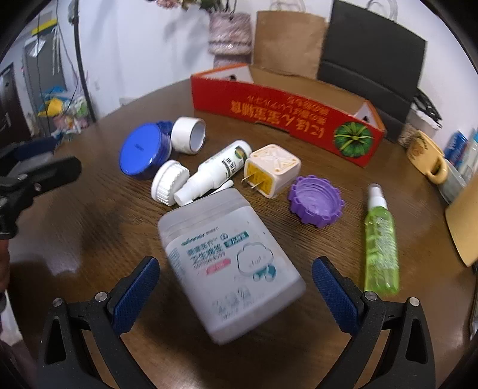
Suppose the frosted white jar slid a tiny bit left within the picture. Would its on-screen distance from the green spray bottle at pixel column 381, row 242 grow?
yes
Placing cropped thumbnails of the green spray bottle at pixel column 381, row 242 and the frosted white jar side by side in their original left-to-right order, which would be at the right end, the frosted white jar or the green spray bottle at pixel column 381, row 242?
the green spray bottle
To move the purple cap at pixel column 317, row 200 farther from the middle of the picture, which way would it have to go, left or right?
right
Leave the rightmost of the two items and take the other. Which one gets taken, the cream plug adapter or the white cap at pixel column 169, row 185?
the white cap
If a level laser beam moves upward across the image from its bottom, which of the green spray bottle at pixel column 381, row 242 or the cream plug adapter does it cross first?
the green spray bottle
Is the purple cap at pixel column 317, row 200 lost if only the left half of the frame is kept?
yes
